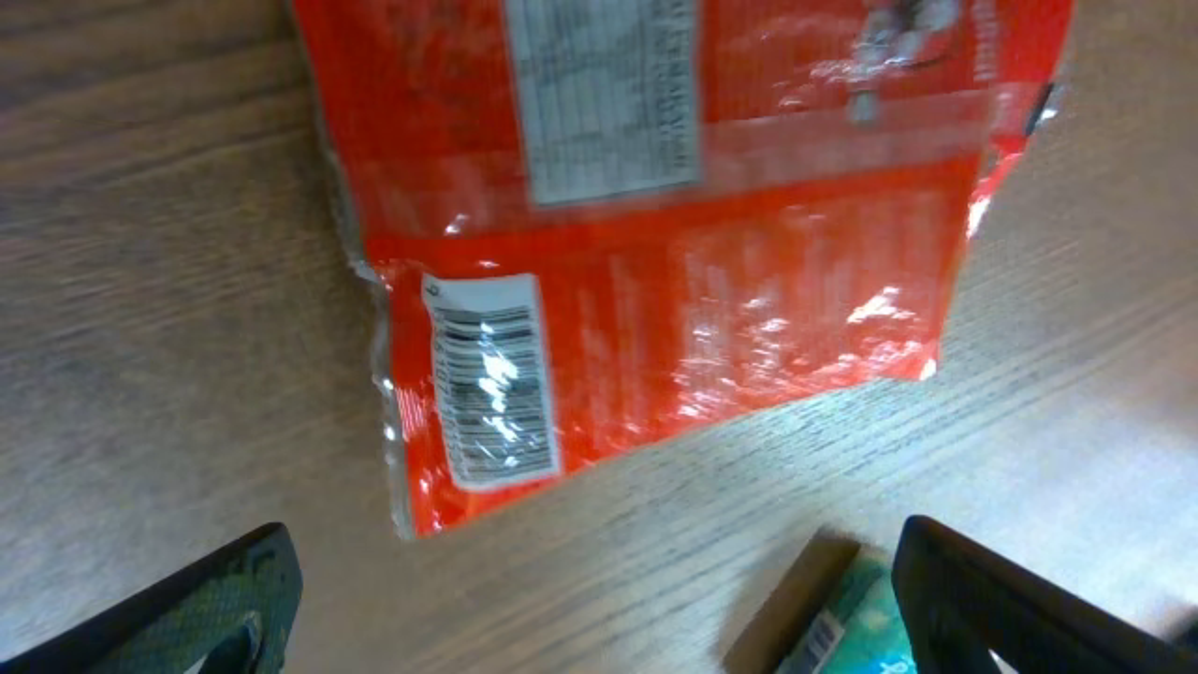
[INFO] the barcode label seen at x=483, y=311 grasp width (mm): 19
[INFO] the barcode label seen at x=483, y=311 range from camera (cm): 10
